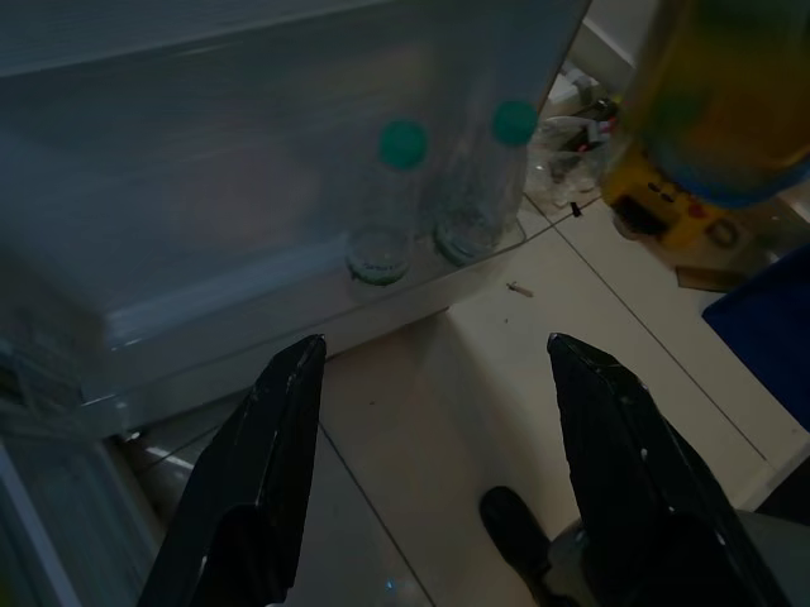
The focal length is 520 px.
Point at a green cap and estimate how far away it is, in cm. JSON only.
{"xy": [403, 139], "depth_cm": 30.6}
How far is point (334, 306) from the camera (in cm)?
44.8
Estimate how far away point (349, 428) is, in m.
0.718
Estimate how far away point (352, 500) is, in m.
0.680
